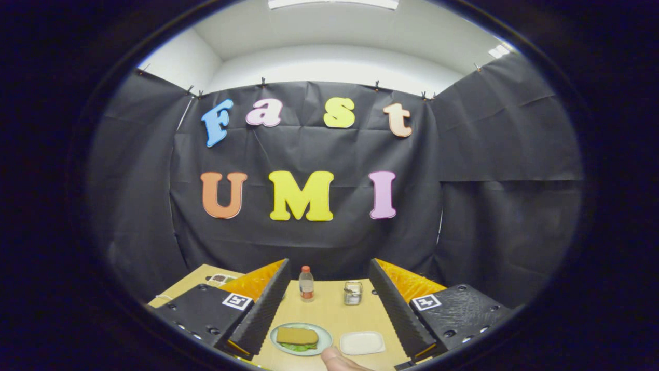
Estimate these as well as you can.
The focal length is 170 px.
I'd like the distance from the camera to the small metal rack-like holder near (353, 293). (in metres)
Answer:
0.546 m
I'd like the distance from the camera to the small bottle near (307, 283). (in metres)
Answer:
0.538 m
I'd like the distance from the camera to the spot at (445, 283). (in metres)
Answer:
0.674 m
I'd like the distance from the camera to the spot at (342, 254). (in metres)
Answer:
0.894 m
I'd like the distance from the camera to the spot at (334, 218). (in metres)
Answer:
0.913 m
I'd like the distance from the camera to the spot at (277, 117). (in metres)
Answer:
0.896 m
In three-dimensional space, how far apart are the small metal rack-like holder near (353, 293) and the small bottle near (307, 283) (metres)?
Answer:
0.197 m
